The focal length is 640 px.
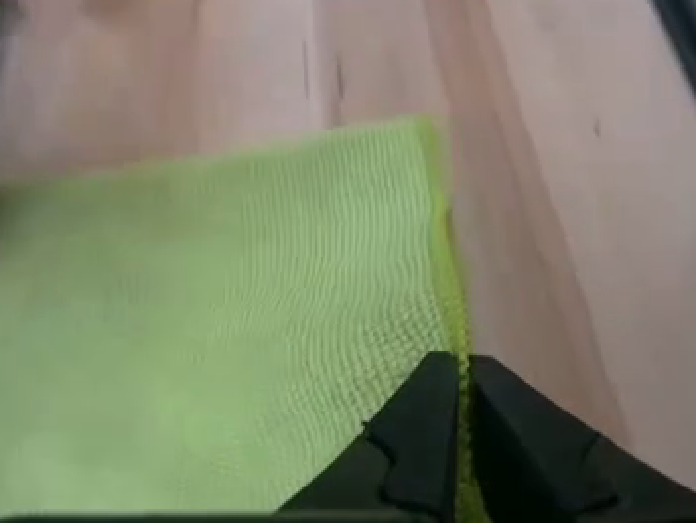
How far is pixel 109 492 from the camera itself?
0.527ft

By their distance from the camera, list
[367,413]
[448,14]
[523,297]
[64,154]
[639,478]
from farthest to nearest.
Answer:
[448,14], [64,154], [523,297], [367,413], [639,478]

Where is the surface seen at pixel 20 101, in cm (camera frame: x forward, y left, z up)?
(23.1, 11.3, 5.5)

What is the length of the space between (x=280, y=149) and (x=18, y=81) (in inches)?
3.88

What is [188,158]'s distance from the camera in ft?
0.71

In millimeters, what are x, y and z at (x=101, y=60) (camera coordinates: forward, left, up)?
(241, 89, 73)

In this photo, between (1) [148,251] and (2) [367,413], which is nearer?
(2) [367,413]

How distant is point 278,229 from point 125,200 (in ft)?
0.17

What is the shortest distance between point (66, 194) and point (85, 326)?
51mm

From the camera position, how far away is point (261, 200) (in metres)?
0.20

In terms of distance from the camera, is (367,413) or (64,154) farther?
(64,154)

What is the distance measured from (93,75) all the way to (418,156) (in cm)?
12.1

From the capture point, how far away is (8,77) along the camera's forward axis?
0.776ft

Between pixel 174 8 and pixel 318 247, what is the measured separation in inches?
4.97

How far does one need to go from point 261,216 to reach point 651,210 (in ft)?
0.42

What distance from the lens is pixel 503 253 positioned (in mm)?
199

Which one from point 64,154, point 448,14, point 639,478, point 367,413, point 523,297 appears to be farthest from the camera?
point 448,14

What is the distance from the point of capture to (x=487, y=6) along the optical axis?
10.04 inches

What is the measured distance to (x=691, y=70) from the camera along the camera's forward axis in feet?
0.77

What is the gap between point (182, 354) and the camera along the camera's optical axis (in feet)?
0.58

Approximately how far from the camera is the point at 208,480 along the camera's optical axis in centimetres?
16.0

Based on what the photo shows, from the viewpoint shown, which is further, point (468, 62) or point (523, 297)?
point (468, 62)

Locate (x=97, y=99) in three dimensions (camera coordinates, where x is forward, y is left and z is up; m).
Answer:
(0.232, 0.087, 0.057)
